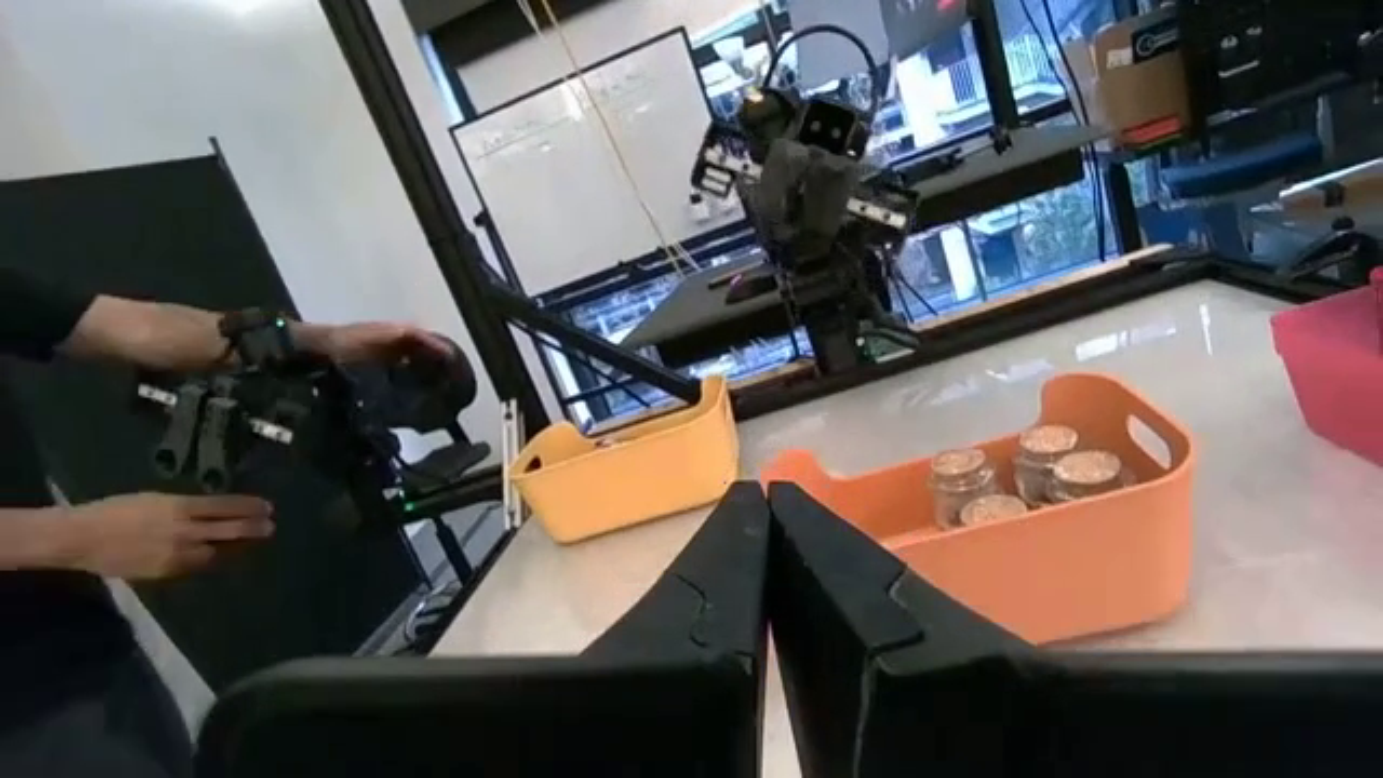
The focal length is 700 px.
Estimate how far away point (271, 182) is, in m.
2.67
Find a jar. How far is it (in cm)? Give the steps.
Pixel: (962, 472)
Opposite edges: (933, 491), (995, 484)
Apparent size = sqrt((995 - 933)^2 + (491 - 484)^2) = 62 px
Actual size ≈ 3.3 cm
Depth = focal length * actual size / apparent size = 700 * 3.3 / 62 = 37.3 cm
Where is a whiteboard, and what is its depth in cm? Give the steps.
Pixel: (558, 202)
Opposite edges: (568, 84), (634, 258)
Apparent size = sqrt((634 - 568)^2 + (258 - 84)^2) = 186 px
Actual size ≈ 79.6 cm
Depth = focal length * actual size / apparent size = 700 * 79.6 / 186 = 299.6 cm
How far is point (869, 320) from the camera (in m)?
0.79
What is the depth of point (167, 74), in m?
2.40
